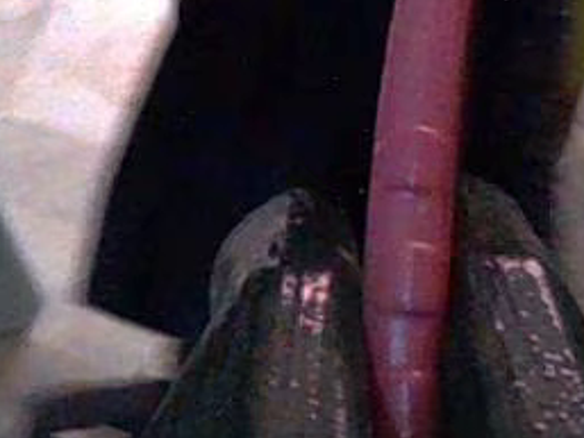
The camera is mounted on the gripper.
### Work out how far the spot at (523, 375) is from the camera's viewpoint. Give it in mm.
approximately 63mm

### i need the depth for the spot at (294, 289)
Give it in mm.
approximately 68mm

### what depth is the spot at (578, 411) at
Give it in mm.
approximately 61mm

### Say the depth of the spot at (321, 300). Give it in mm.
approximately 68mm

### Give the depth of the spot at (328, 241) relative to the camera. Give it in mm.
approximately 74mm

